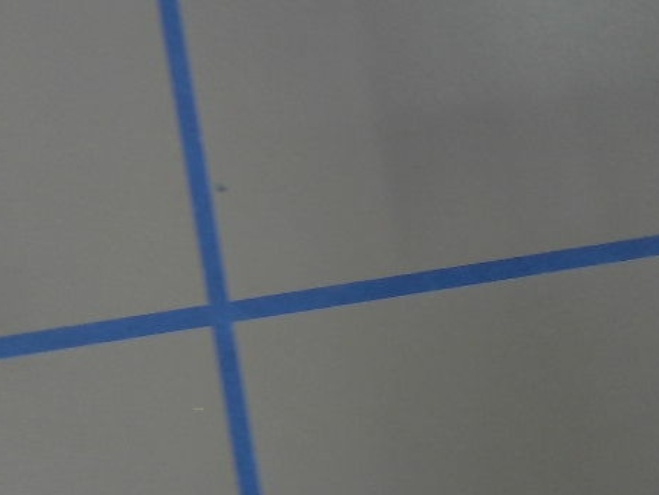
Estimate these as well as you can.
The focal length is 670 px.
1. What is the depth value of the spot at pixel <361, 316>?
32 centimeters
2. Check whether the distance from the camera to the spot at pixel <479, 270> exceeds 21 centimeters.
yes
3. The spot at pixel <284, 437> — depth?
31 centimeters
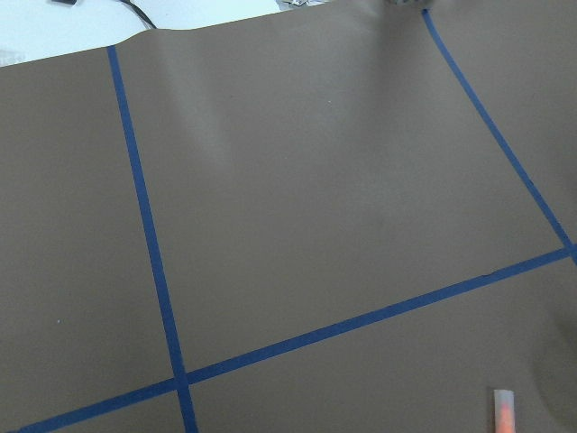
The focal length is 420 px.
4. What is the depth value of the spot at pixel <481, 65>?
52 centimeters
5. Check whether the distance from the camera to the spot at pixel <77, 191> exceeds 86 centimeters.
no
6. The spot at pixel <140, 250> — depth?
41 centimeters
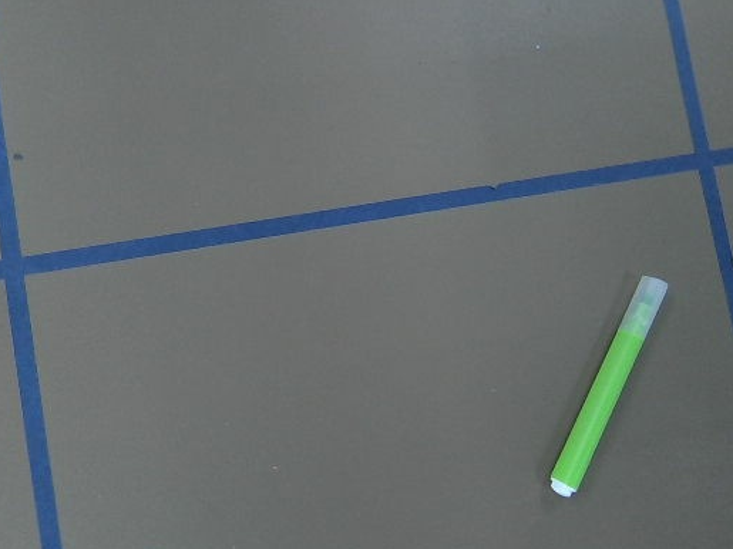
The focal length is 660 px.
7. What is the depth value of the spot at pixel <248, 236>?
37 centimeters
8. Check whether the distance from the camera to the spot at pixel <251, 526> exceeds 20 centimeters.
yes
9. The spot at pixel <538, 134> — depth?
39 centimeters
